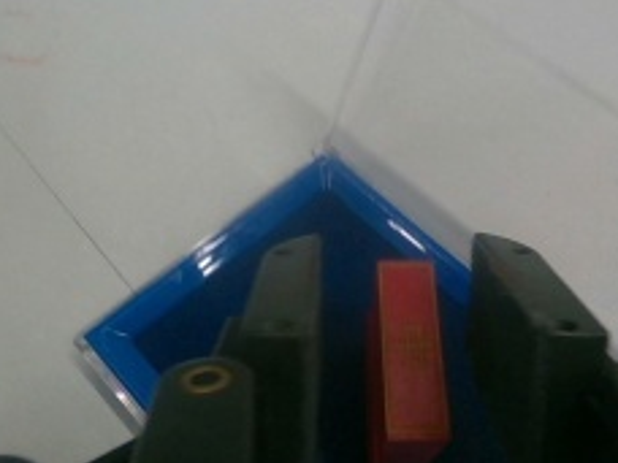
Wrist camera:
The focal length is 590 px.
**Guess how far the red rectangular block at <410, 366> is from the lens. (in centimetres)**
9.0 centimetres

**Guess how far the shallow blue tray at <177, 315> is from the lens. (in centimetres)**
14.7 centimetres

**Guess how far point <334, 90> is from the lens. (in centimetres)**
20.8 centimetres

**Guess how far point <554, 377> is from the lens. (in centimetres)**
7.1 centimetres

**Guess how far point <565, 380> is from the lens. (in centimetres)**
7.1 centimetres

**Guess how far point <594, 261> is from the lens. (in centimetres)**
17.1 centimetres

